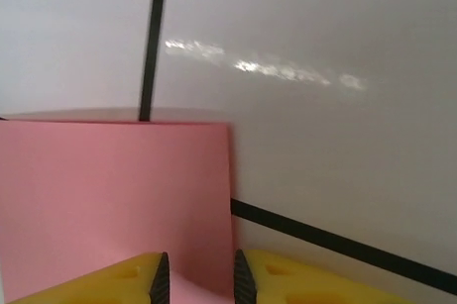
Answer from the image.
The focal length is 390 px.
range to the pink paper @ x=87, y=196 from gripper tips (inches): 1.7
